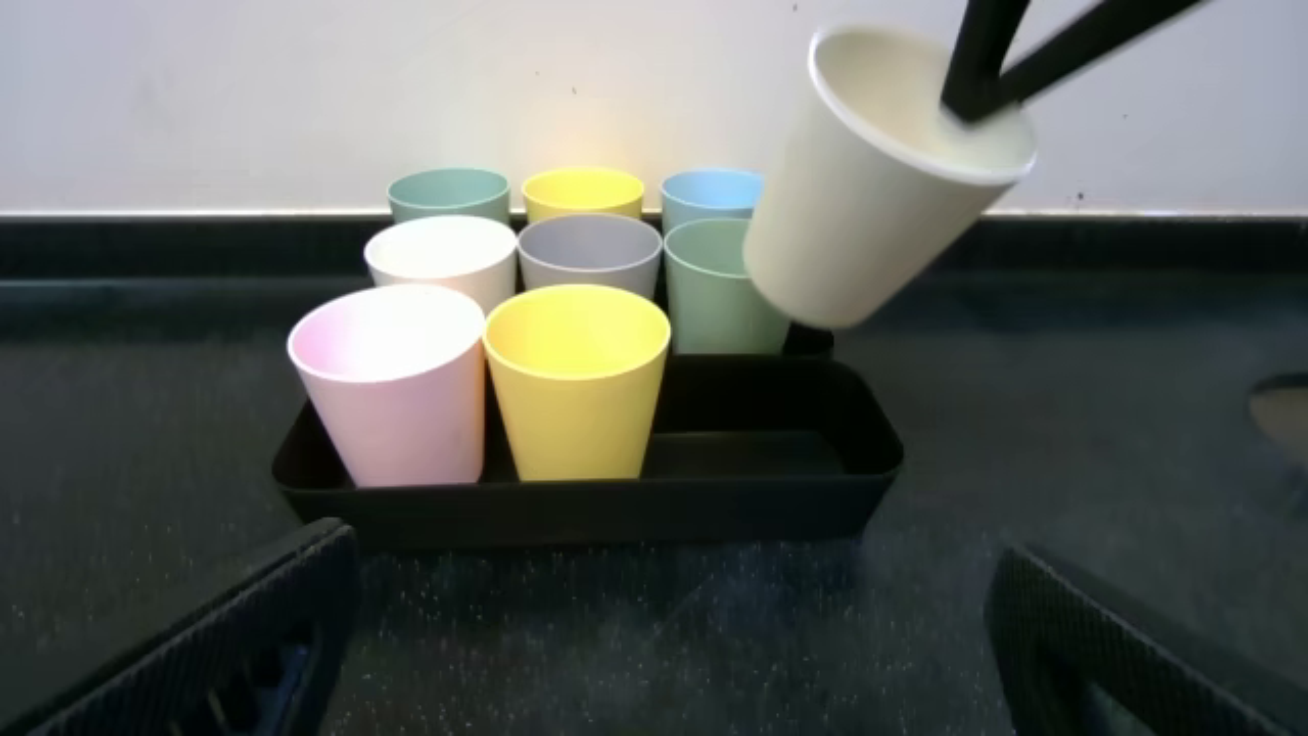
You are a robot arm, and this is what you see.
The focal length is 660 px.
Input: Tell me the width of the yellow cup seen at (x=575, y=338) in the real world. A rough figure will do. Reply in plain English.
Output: The real-world width of the yellow cup seen at (x=575, y=338) is close to 6 cm.
